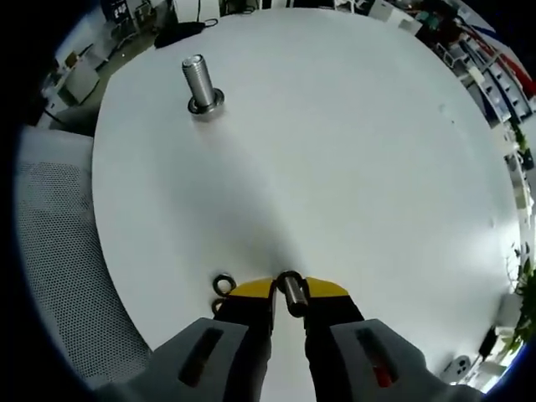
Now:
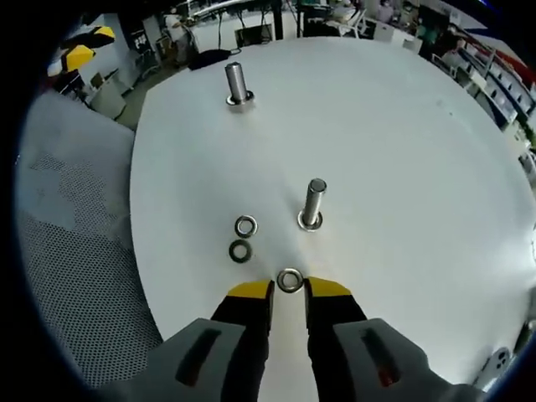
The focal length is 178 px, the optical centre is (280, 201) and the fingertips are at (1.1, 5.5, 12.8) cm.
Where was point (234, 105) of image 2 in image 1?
[199, 114]
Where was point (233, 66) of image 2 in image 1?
[194, 64]
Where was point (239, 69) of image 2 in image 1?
[202, 67]
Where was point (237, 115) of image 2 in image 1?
[203, 125]
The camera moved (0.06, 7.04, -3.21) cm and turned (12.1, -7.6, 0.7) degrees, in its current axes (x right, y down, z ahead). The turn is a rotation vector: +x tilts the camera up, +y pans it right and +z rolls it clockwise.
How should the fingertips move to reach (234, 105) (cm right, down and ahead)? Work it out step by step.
In image 1: (199, 114)
Lens distortion: large, but it has little effect on this depth
Corrected for the turn = (199, 114) rotated by (-12.1, 7.6, -0.7) degrees = (230, 160)
Parallax in y = 160 - 105 = 55 px
Pixels from centre = 160 - 201 = -41 px
Depth = (focal length × move down - pixels from centre × move ahead) / parallax = (178 × 7.04 - (-41) × (-3.21)) / 55 = (1253.12 - 131.61) / 55 = 1121.51 / 55 = 20.4 cm
Right of the camera ≈ -6.0 cm
Down from the camera ≈ -12.6 cm
Offset = (right, down, depth) - fingertips = (-6.0, -12.6, 20.4) - (1.1, 5.5, 12.8) = (-7.1, -18.1, 7.6) cm
Between the fingers? no
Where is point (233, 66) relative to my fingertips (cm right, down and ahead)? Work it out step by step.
In image 1: (194, 64)
Lens distortion: too large to triangulate
Estimated depth ≈ 15.1 cm
Right of the camera ≈ -5.3 cm
Down from the camera ≈ -15.1 cm
Offset = (right, down, depth) - fingertips = (-5.3, -15.1, 15.1) - (1.1, 5.5, 12.8) = (-6.4, -20.6, 2.3) cm
Between the fingers? no
